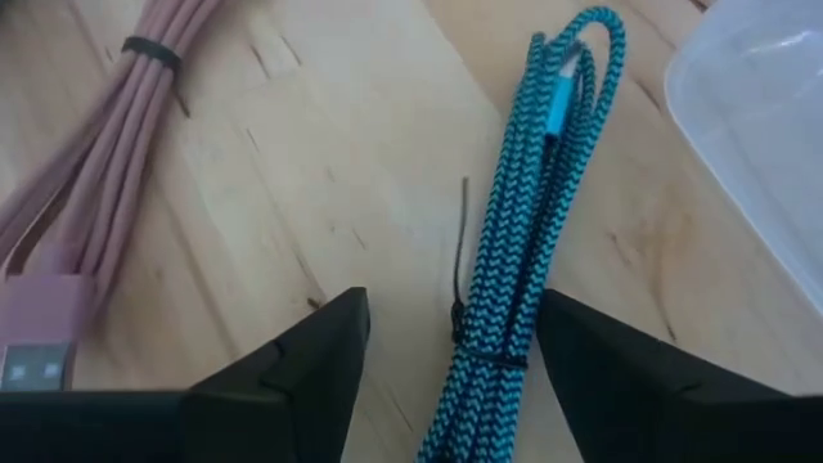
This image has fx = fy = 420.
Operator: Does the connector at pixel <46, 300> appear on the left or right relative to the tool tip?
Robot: left
